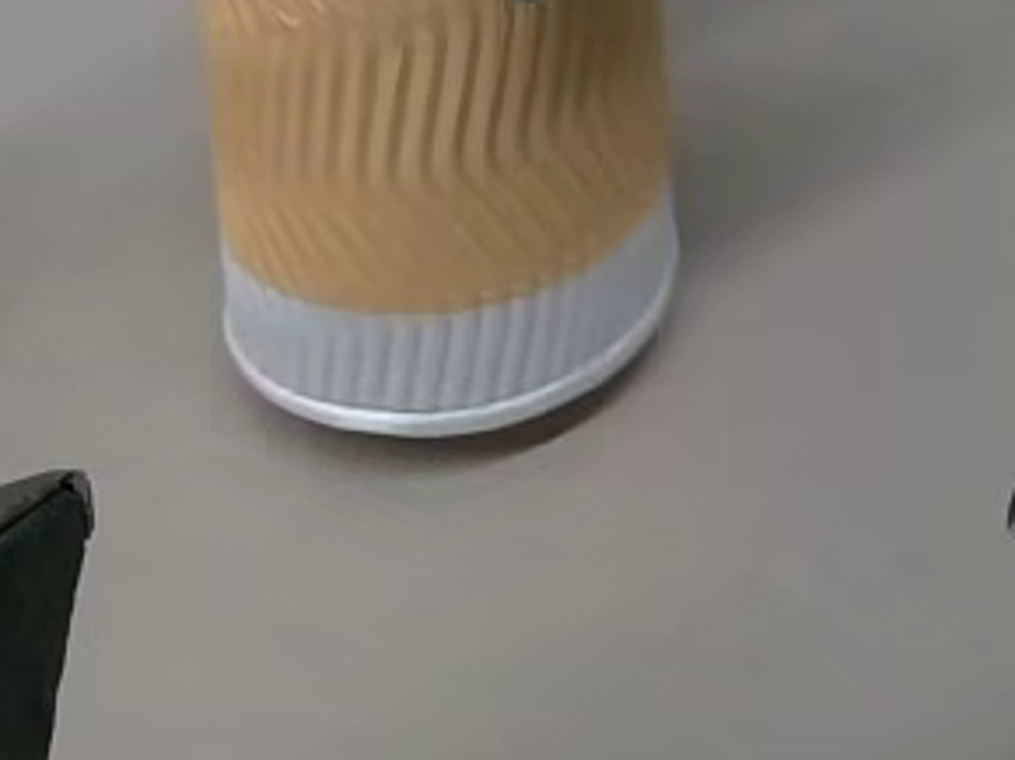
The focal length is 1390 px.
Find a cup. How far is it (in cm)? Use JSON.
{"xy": [446, 211], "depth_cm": 17.1}
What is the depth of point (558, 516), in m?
0.184
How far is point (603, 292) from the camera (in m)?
0.188
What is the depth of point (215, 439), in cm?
20.1
